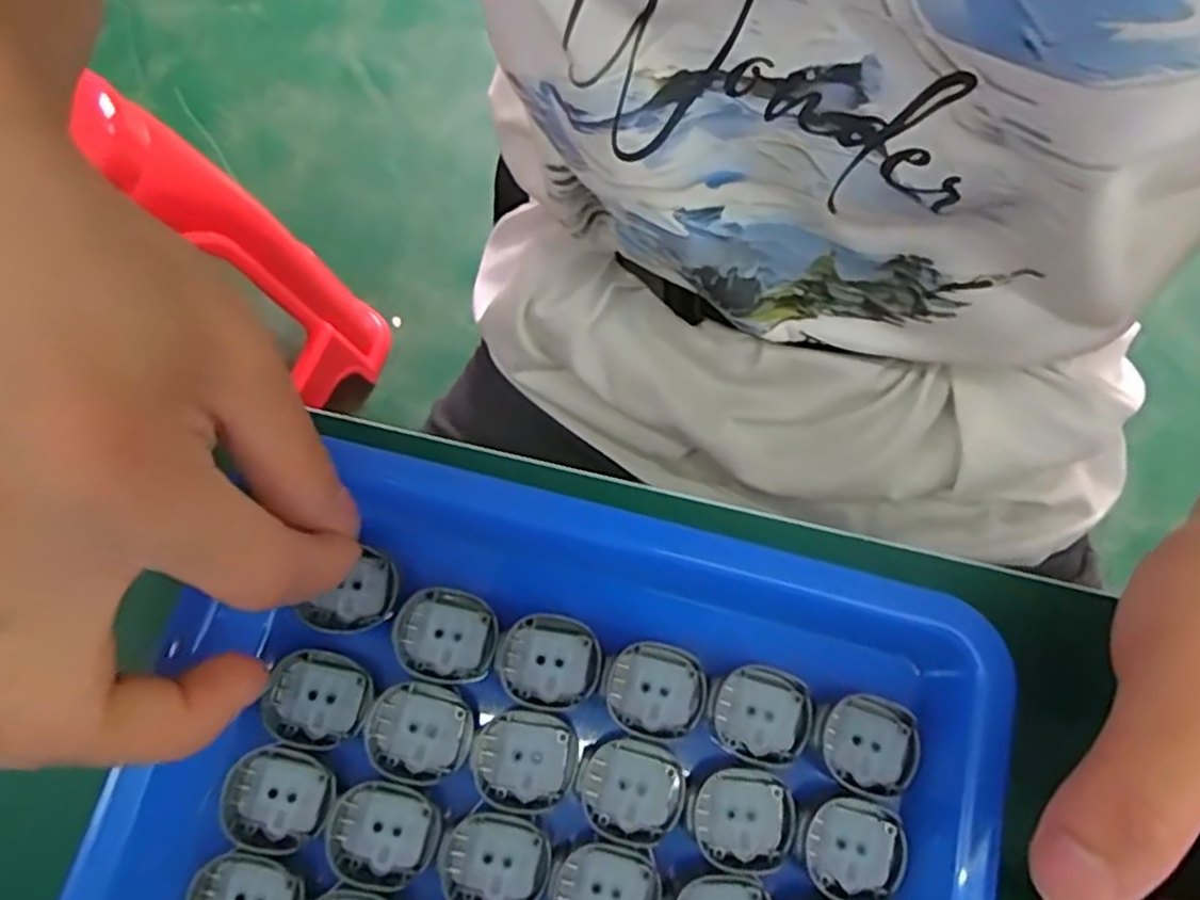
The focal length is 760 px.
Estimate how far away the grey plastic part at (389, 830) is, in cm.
20.2
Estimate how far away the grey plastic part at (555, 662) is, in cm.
21.4
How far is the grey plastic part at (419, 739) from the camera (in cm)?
20.8
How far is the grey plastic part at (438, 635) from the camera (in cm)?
21.6
